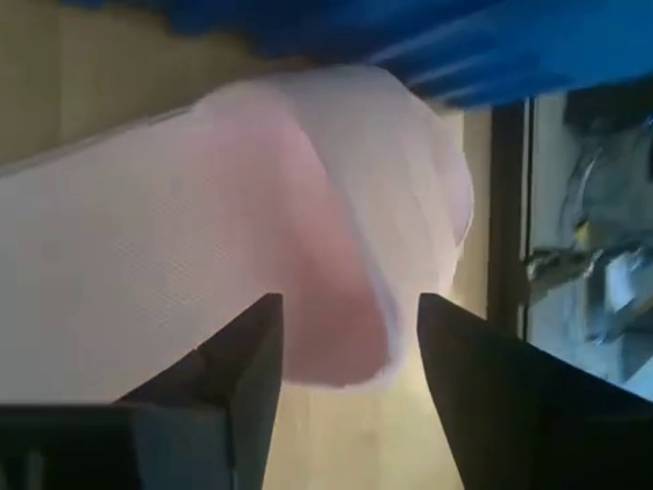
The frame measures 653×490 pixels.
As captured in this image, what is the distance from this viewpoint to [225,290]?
0.540 ft

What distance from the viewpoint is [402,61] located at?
0.201m

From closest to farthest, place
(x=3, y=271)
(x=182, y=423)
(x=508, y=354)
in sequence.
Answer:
(x=182, y=423) < (x=508, y=354) < (x=3, y=271)

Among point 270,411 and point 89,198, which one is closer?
point 270,411

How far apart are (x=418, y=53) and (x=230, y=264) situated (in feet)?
0.397

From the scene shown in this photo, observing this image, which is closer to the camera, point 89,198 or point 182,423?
point 182,423

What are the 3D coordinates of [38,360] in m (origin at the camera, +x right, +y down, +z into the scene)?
(-0.094, 0.038, 0.137)

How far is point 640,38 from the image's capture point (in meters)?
0.183

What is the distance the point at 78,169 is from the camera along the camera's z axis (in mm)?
147

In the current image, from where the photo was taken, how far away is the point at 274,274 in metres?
0.168

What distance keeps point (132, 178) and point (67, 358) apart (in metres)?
0.066

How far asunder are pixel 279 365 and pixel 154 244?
0.281 ft

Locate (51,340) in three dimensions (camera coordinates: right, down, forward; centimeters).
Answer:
(-9.1, 3.2, 14.0)

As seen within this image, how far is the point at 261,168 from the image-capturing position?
0.538ft

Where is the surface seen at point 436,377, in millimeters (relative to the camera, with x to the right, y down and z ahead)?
(23, 28, 93)

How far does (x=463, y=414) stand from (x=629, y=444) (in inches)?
1.49

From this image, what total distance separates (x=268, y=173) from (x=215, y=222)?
0.090ft

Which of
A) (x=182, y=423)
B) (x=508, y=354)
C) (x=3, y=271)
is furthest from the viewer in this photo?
(x=3, y=271)

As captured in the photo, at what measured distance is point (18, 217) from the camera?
136 millimetres

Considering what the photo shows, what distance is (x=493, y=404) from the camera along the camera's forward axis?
0.232ft

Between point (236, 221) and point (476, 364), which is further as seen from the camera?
point (236, 221)

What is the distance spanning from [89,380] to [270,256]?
0.076 meters

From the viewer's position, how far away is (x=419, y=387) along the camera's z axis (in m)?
0.243
